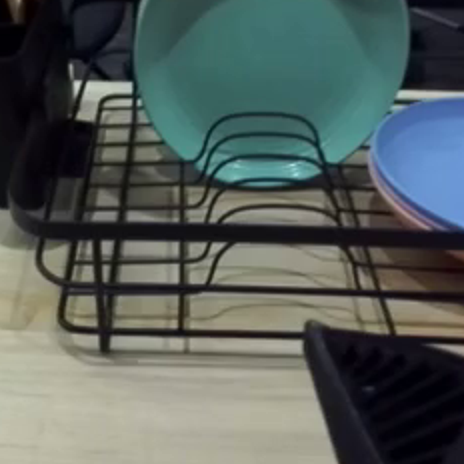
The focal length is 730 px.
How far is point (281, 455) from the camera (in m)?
0.344
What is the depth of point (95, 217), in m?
0.494
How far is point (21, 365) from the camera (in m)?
0.388
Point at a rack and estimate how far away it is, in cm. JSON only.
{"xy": [187, 259], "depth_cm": 45.6}
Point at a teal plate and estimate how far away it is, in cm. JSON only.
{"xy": [271, 31], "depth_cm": 48.4}
